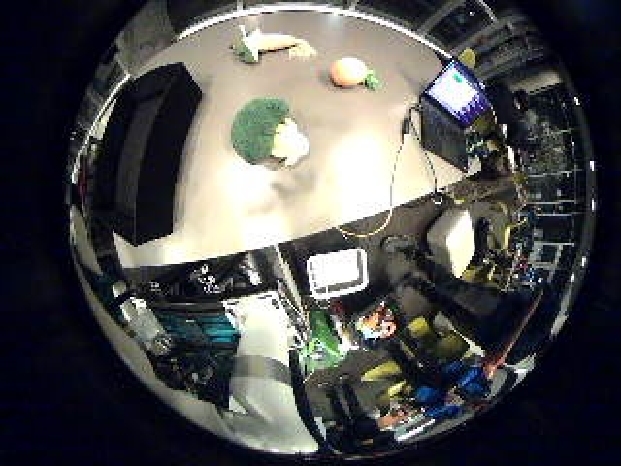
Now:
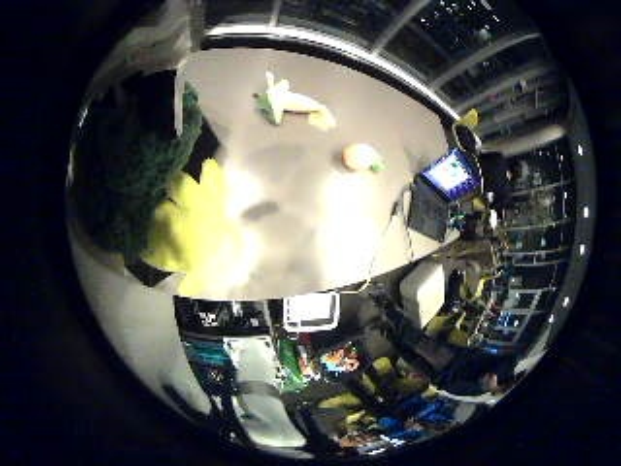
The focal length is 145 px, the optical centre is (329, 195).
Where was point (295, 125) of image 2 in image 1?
[276, 61]
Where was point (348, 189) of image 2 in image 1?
[345, 106]
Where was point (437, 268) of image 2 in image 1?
[463, 214]
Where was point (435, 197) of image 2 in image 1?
[446, 118]
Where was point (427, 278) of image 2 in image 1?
[454, 225]
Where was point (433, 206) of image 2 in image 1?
[447, 128]
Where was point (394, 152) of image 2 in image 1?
[390, 74]
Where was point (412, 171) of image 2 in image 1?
[414, 94]
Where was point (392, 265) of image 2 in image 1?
[416, 189]
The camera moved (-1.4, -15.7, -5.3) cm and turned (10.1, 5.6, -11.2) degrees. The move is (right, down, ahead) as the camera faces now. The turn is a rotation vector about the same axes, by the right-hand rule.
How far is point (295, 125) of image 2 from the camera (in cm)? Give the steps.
Same point in image 1: (276, 61)
Lens distortion: too large to triangulate
Depth: about 43.9 cm
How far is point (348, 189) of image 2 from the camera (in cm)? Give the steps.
Same point in image 1: (345, 106)
Lens distortion: too large to triangulate
Depth: about 47.9 cm
